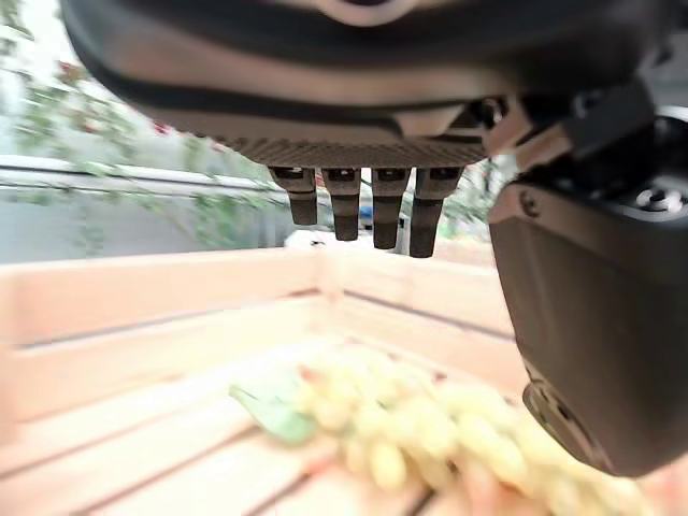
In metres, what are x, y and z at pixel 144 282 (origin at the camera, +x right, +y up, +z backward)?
(-0.216, -0.013, -0.327)

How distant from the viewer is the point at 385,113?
2.15 inches

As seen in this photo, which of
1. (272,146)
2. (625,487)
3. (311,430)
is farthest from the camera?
(311,430)

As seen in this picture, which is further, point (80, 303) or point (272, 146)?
point (80, 303)

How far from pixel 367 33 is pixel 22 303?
362 millimetres

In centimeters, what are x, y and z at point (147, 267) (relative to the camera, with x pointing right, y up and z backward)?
(-21.2, 0.2, -32.6)

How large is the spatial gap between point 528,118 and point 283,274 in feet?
1.356

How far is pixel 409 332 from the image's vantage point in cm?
40.9

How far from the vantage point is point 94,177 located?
0.693 meters

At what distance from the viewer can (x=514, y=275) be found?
3.14 inches

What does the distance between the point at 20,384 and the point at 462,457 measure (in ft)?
1.138

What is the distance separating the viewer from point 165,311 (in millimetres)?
347

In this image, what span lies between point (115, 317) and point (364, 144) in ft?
1.160

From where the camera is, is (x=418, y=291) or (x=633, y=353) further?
(x=418, y=291)

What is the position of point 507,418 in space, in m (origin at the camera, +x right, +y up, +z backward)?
(0.090, -0.093, -0.203)

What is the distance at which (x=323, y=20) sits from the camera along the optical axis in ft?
0.146

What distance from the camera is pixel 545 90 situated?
0.049 meters

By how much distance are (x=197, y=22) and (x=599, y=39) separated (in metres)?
0.053

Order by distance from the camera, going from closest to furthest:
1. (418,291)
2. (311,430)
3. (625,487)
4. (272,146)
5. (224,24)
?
1. (224,24)
2. (272,146)
3. (625,487)
4. (311,430)
5. (418,291)

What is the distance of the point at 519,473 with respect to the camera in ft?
0.606

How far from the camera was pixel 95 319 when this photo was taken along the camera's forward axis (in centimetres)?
30.6

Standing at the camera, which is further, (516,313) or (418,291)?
(418,291)

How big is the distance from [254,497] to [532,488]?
0.161 metres
